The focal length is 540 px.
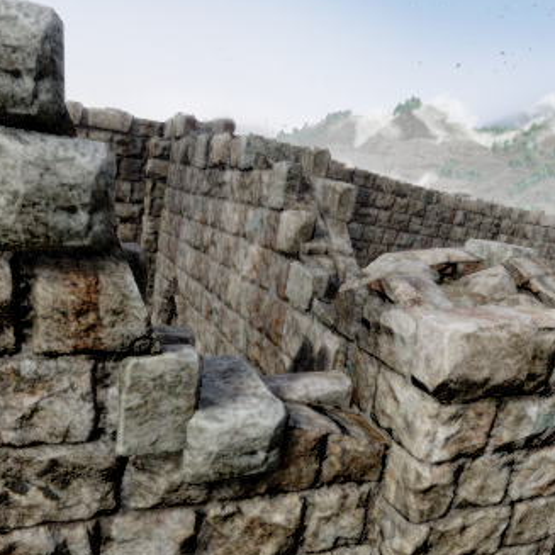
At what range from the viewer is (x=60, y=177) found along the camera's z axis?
2.09 m

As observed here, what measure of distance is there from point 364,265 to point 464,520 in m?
11.3

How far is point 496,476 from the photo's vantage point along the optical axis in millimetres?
2810

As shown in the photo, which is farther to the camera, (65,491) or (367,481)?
(367,481)

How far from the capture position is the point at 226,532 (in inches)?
104

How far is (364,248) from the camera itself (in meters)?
13.8

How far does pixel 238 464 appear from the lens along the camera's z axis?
8.24ft

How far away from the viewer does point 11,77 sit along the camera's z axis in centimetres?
200

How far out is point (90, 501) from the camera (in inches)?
93.6

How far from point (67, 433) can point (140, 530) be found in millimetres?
606

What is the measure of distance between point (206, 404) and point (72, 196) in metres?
1.03

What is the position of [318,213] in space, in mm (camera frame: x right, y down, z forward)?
(441, -615, 5730)

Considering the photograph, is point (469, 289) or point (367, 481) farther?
point (469, 289)

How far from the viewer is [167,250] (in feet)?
35.3

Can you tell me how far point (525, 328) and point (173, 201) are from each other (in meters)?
8.64

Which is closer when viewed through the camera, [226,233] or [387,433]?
[387,433]

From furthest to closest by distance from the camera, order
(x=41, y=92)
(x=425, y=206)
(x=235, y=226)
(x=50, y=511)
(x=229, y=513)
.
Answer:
(x=425, y=206) > (x=235, y=226) > (x=229, y=513) > (x=50, y=511) > (x=41, y=92)

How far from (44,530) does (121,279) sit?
1.15 meters

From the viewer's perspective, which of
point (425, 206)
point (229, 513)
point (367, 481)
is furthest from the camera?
point (425, 206)

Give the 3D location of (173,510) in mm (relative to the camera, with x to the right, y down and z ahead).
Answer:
(-494, 1117, 2517)

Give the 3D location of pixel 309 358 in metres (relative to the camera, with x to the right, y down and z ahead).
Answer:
(0.30, 0.74, 4.77)

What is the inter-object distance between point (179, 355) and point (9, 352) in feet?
2.06

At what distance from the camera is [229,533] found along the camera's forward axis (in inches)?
104
